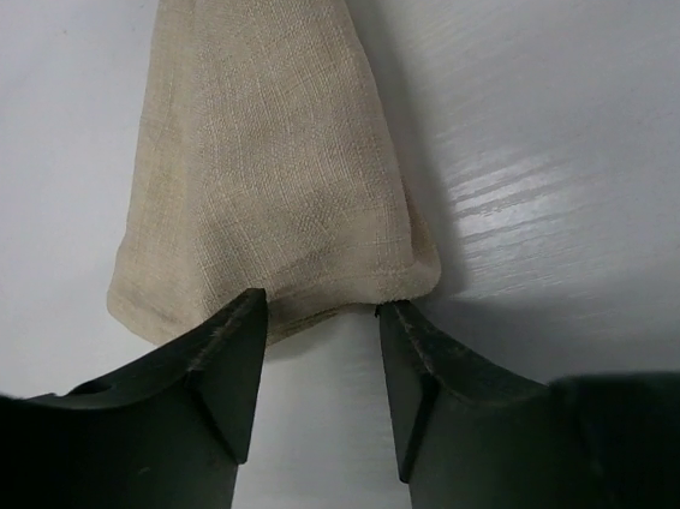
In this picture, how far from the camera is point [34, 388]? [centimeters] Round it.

Approx. 29 centimeters.

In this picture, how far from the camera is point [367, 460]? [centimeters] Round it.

Approx. 6 centimeters.

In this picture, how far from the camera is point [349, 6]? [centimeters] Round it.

Approx. 16 centimeters.

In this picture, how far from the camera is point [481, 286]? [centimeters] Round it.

Approx. 14 centimeters.

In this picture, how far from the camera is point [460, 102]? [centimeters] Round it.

Approx. 14 centimeters.

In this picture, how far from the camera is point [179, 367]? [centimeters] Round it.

Approx. 8 centimeters.

